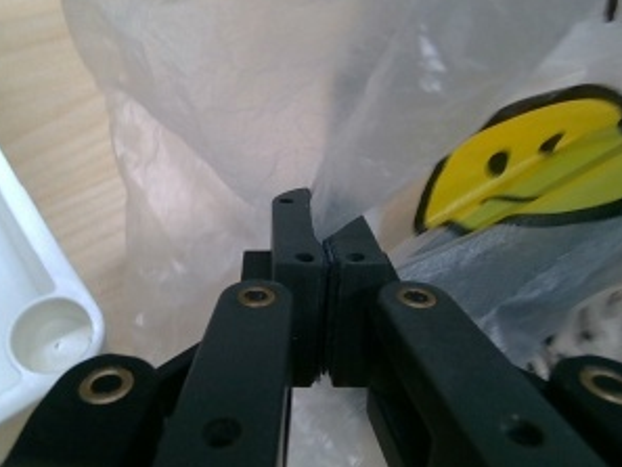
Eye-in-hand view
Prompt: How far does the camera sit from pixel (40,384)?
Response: about 8.5cm

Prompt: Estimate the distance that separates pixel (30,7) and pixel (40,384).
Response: about 23.3cm

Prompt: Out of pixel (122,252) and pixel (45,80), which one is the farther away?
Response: pixel (45,80)

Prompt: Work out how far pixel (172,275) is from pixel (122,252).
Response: about 2.3cm

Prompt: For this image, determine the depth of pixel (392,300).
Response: about 7.6cm

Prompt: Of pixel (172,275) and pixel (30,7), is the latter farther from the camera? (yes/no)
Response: yes

